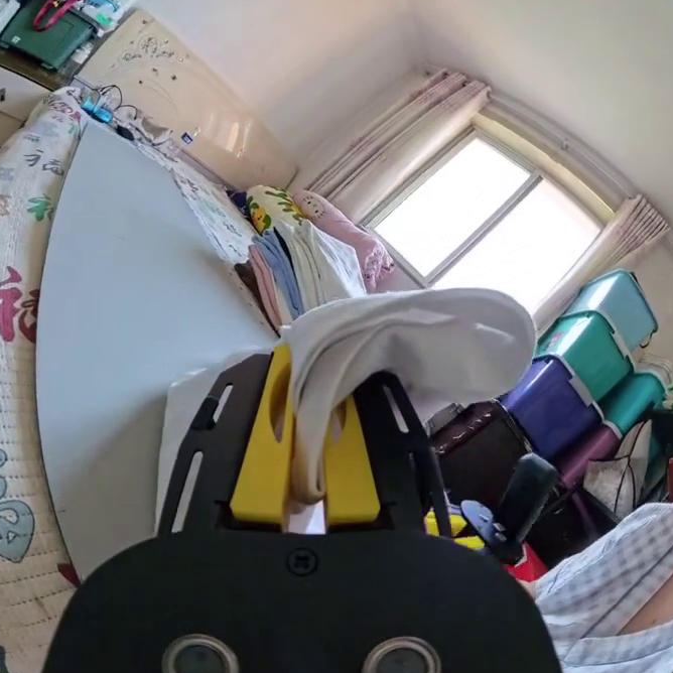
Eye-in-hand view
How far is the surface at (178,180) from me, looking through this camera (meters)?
The camera is 1.095 m from the surface at (178,180).
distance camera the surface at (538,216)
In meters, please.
2.016 m, roughly.
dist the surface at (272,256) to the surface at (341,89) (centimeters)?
I'd say 243.4 cm.
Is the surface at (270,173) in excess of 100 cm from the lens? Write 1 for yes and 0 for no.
1
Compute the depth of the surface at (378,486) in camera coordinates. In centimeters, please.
Maybe 6.7 cm.
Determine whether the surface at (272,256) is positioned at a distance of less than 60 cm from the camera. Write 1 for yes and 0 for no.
0
